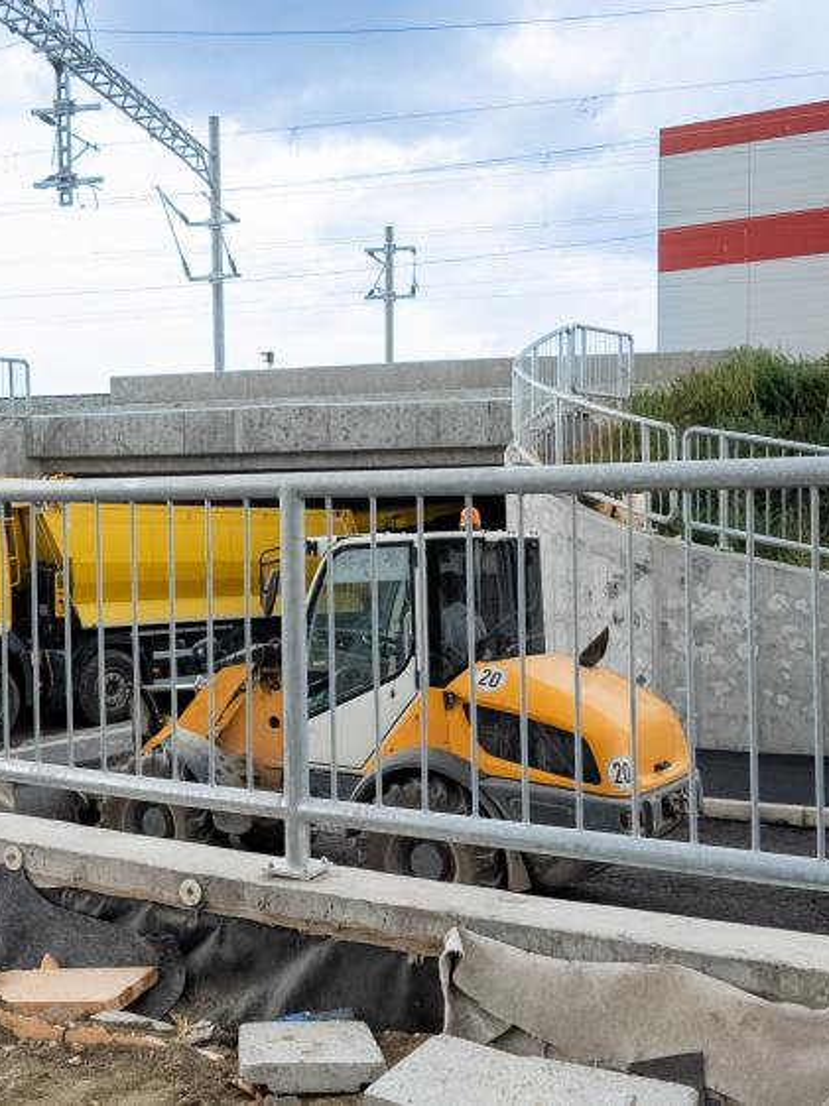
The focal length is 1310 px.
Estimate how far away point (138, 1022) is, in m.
3.83
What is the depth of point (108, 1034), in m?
3.70
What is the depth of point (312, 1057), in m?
3.32
